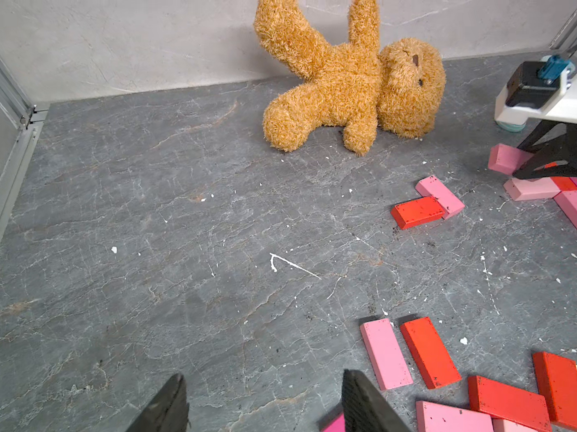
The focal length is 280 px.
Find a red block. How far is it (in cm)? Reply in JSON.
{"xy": [497, 398], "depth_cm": 24.8}
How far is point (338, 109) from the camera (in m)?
0.426
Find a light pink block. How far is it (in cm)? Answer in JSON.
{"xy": [454, 426], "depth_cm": 23.8}
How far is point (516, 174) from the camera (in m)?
0.349
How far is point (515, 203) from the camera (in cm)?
37.8
